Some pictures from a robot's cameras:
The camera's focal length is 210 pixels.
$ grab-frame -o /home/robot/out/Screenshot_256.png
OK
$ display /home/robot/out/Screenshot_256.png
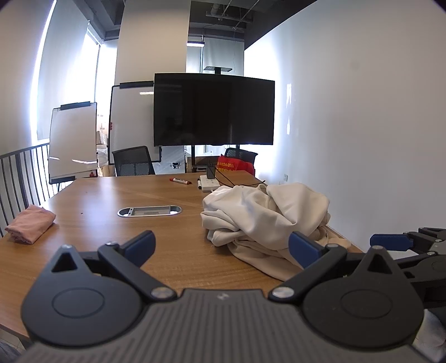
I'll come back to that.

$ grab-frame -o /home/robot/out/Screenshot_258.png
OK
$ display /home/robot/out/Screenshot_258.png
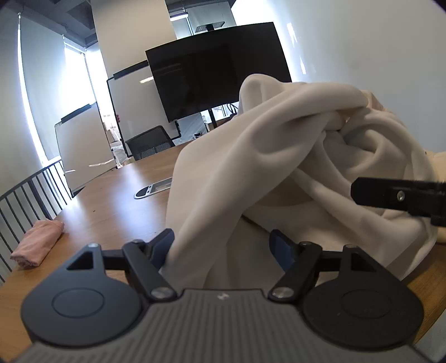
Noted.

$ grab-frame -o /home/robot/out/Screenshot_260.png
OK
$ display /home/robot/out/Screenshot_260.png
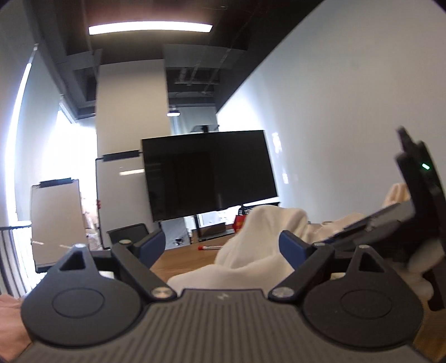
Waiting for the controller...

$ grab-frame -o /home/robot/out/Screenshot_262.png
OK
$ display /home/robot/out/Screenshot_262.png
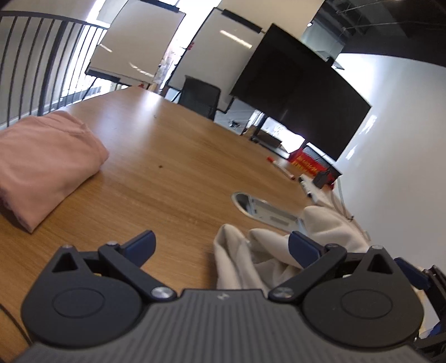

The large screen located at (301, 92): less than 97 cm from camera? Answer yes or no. No.
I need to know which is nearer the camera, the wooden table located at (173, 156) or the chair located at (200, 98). The wooden table.
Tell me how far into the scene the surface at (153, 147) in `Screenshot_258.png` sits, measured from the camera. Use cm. 146 cm.
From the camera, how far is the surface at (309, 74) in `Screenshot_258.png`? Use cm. 165 cm.
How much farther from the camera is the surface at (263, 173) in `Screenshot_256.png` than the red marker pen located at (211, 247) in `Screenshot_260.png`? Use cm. 187 cm.
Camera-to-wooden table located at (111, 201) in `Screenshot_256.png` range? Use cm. 70 cm.
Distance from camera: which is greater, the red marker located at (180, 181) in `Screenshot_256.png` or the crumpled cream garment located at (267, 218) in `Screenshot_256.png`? The red marker.
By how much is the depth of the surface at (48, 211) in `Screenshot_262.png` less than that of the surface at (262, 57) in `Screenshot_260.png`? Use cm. 191 cm.
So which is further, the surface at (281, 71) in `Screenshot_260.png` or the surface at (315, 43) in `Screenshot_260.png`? The surface at (281, 71) in `Screenshot_260.png`.
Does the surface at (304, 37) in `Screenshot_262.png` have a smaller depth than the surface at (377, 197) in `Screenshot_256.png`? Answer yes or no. No.
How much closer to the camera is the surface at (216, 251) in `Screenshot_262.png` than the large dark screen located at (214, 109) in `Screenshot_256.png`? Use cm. 142 cm.
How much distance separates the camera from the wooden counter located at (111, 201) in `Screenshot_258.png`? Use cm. 55 cm.
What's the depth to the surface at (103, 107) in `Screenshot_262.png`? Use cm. 43 cm.
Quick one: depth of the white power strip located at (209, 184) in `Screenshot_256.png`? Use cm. 85 cm.
